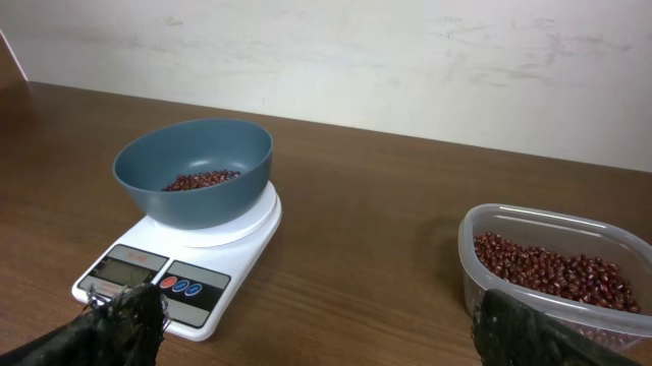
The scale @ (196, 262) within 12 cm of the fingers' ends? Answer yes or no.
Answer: No
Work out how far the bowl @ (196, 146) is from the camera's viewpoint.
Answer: 43.6 cm
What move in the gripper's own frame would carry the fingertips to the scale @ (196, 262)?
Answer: 13.1 cm left, 14.3 cm down, 19.9 cm forward
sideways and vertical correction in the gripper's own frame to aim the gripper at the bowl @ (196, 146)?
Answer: 17.0 cm left, 6.7 cm down
